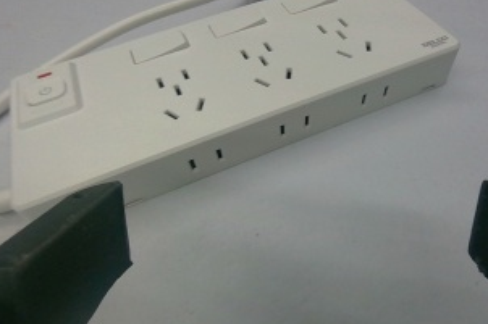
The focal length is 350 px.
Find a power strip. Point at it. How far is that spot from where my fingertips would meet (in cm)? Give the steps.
Where the fingertips would meet: pixel (292, 190), depth: about 11.2 cm
Power strip: pixel (157, 110), depth: about 15.8 cm
Ahead = object depth - fingertip depth = 15.8 - 11.2 = 4.6 cm
Right of the fingertips: about -5.7 cm
Down from the fingertips: about -3.4 cm
Distance = sqrt(ahead^2 + right^2 + down^2) = sqrt(4.6^2 + (-5.7)^2 + (-3.4)^2) = 8.1 cm
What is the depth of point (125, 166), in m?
0.142
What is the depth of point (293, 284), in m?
0.133
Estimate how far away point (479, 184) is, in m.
0.152
